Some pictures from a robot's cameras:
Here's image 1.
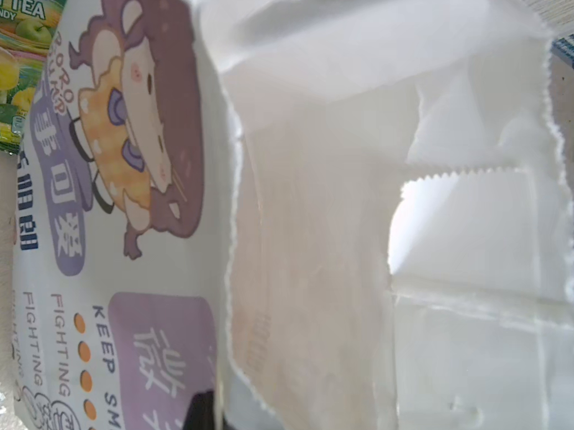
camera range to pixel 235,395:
3.0 inches.
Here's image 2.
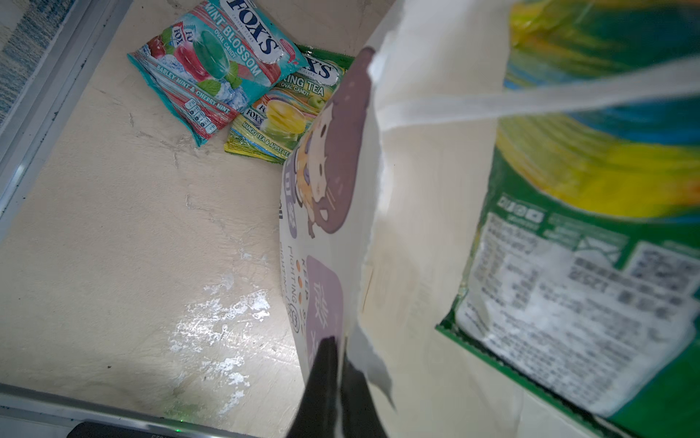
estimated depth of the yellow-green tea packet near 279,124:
12.0 inches.
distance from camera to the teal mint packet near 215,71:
11.1 inches.
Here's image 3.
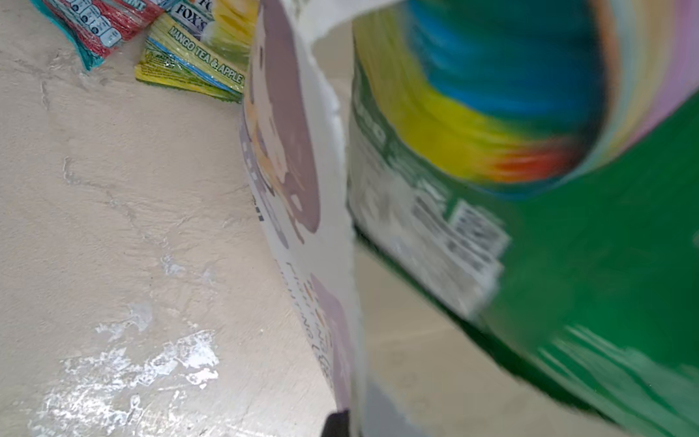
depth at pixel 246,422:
12.8 inches.
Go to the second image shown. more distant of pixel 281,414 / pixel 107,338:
Pixel 281,414.
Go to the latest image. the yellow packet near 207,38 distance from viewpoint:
11.5 inches.
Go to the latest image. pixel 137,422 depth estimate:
12.0 inches.
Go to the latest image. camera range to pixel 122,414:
11.9 inches.
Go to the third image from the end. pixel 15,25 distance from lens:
9.1 inches.
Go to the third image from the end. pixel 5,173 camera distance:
9.7 inches.
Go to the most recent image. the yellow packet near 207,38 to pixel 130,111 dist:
2.8 inches.
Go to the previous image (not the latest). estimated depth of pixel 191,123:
11.0 inches.
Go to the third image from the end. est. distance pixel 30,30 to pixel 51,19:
0.7 inches.
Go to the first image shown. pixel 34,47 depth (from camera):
9.4 inches.
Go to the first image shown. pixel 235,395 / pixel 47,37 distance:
11.2 inches.
